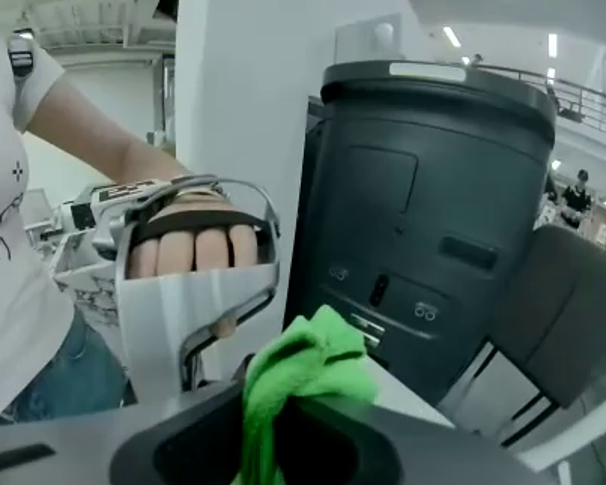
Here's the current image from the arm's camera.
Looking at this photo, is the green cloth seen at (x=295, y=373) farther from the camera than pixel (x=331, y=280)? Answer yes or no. no
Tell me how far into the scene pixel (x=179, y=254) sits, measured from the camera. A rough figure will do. about 11 centimetres
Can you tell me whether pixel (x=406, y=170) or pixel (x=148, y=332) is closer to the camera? pixel (x=148, y=332)
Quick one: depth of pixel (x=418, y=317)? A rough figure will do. about 49 centimetres
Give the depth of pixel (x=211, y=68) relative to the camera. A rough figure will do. about 32 centimetres
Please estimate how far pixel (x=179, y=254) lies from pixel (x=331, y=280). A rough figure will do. about 52 centimetres
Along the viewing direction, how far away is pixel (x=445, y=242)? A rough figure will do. about 43 centimetres
